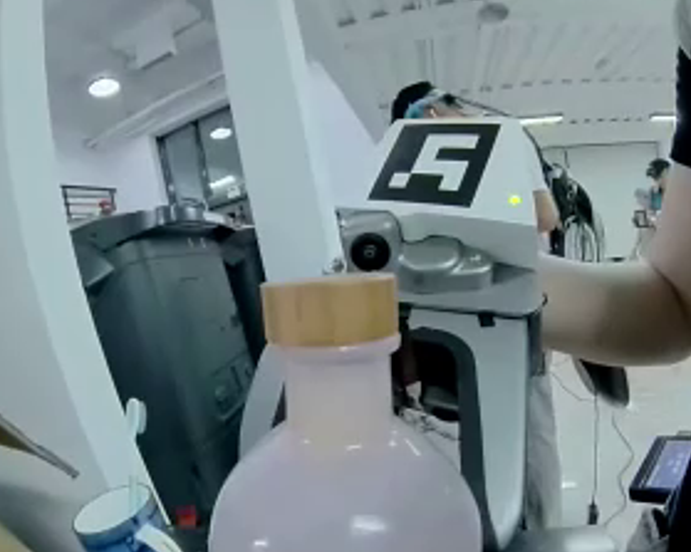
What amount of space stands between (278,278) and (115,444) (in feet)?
2.75

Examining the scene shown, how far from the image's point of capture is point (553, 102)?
4410mm

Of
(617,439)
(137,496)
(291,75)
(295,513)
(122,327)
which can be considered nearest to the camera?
(295,513)

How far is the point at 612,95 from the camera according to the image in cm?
411.8

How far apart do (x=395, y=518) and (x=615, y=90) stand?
5.70m

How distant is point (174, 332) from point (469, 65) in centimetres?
412.7

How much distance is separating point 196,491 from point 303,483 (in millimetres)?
939

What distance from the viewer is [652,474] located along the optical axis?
0.31m

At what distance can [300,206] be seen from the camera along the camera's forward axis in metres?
1.30

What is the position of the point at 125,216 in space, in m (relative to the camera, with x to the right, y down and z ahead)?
(-0.489, -0.152, 0.794)

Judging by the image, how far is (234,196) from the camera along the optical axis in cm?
483.9

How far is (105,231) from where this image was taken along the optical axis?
0.77 m

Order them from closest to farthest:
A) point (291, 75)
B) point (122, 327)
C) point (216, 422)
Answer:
point (122, 327), point (216, 422), point (291, 75)

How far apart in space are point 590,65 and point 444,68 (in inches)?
64.92

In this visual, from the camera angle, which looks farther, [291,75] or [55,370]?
[291,75]

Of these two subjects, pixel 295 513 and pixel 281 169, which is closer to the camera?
pixel 295 513

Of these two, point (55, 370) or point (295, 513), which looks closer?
point (295, 513)

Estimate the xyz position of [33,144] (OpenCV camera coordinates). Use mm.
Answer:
(-523, -254, 546)

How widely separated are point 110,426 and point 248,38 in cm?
135.1

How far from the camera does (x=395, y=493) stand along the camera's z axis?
71mm

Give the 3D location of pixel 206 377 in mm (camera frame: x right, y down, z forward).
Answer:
(-362, 252, 909)

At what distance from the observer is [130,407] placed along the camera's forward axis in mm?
319

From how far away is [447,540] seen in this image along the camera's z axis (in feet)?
0.23
